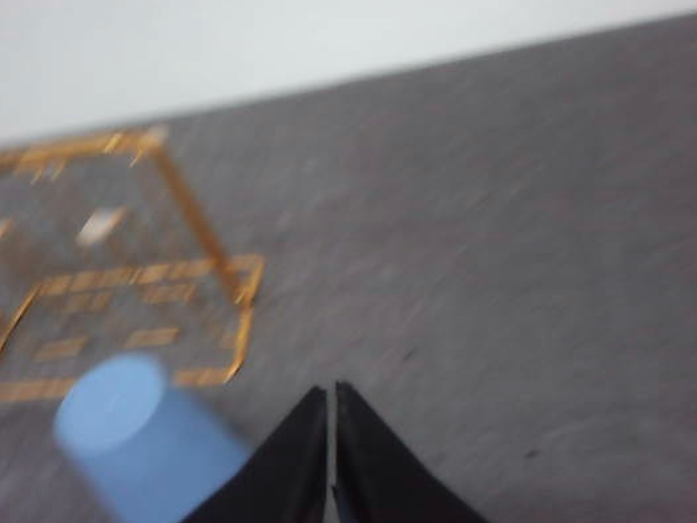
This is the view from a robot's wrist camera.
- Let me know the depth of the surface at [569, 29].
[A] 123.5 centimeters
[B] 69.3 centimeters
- [B] 69.3 centimeters
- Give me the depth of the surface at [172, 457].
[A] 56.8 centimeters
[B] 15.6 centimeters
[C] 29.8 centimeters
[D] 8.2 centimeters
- [C] 29.8 centimeters
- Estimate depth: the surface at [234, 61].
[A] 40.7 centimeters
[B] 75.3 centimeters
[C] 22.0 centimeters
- [B] 75.3 centimeters
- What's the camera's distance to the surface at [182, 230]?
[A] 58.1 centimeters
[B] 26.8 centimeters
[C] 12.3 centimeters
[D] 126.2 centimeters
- [A] 58.1 centimeters
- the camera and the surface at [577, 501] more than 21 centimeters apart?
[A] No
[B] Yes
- [B] Yes
